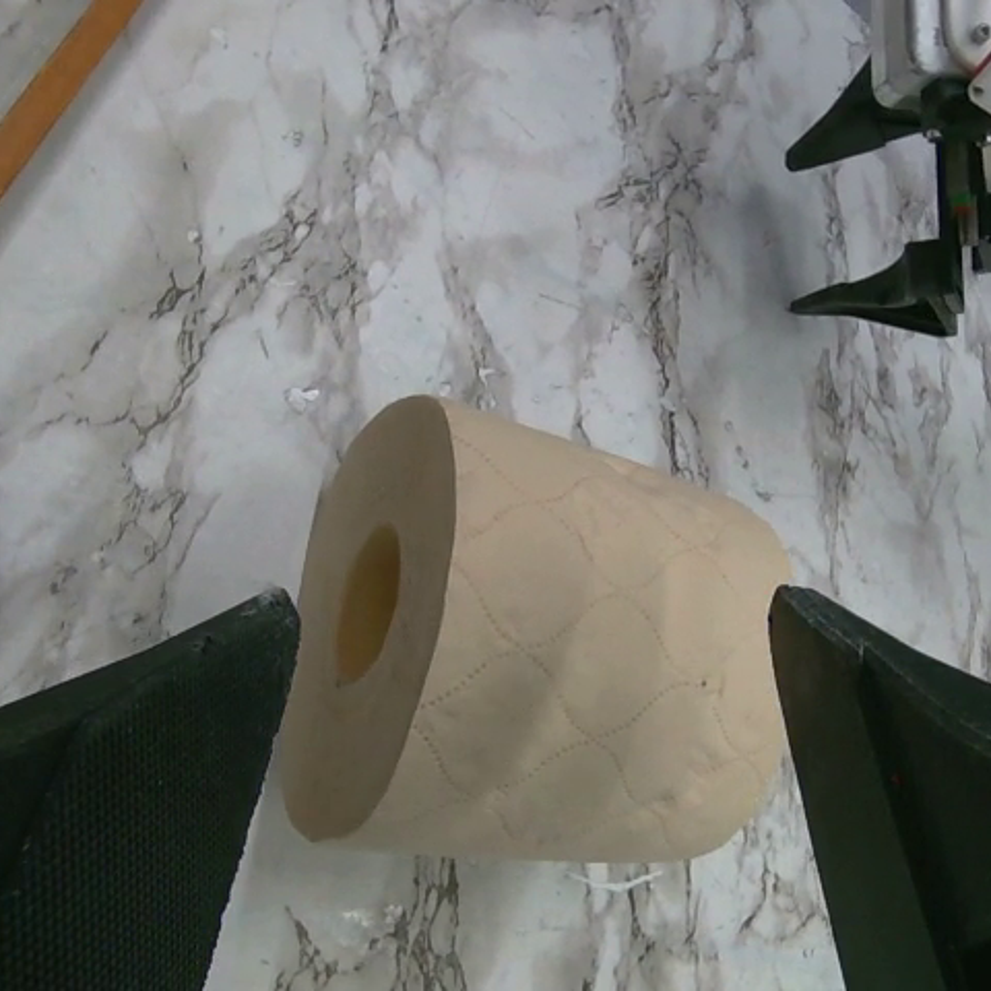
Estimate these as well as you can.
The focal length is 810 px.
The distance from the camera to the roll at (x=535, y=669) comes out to 172mm.
